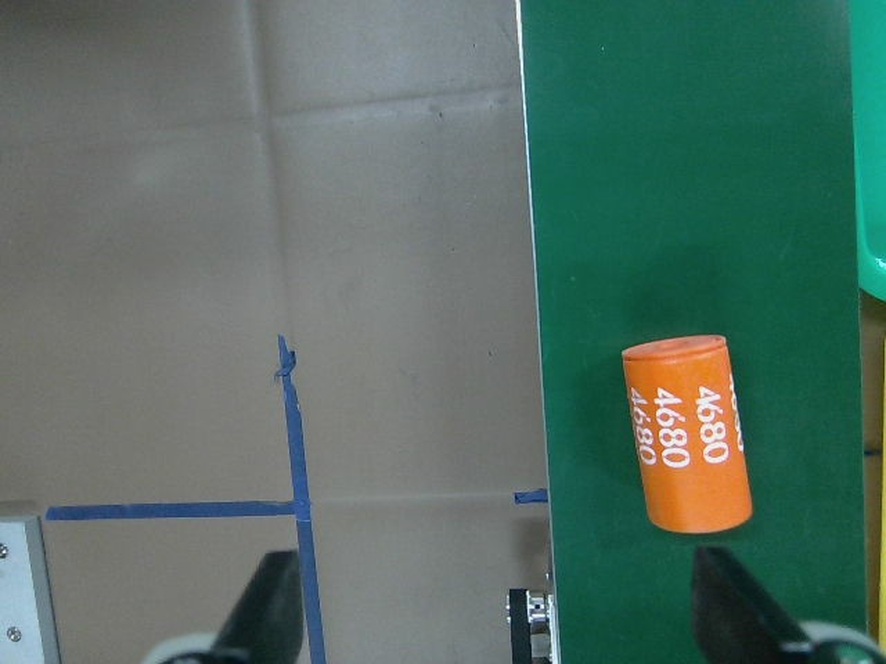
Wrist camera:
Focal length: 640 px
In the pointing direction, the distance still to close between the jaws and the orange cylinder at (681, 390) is 11.6 cm.
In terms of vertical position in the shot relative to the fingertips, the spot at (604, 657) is further down.
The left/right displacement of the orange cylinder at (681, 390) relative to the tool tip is 8.8 cm to the right.
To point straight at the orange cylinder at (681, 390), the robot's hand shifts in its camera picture up.
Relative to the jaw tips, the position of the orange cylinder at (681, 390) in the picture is higher.
